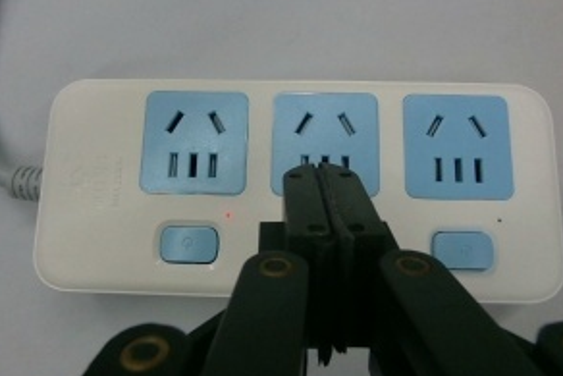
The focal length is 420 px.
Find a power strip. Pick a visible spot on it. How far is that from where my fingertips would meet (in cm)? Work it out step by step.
Where the fingertips would meet: pixel (319, 197), depth ≈ 11.4 cm
Power strip: pixel (170, 155), depth ≈ 13.6 cm
Ahead = object depth - fingertip depth = 13.6 - 11.4 = 2.2 cm
Right of the fingertips ≈ -4.6 cm
Down from the fingertips ≈ -1.2 cm
Total distance = sqrt(ahead^2 + right^2 + down^2) = sqrt(2.2^2 + (-4.6)^2 + (-1.2)^2) = 5.2 cm
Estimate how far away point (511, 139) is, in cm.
13.6
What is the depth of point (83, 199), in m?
0.134
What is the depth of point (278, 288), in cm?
6.6
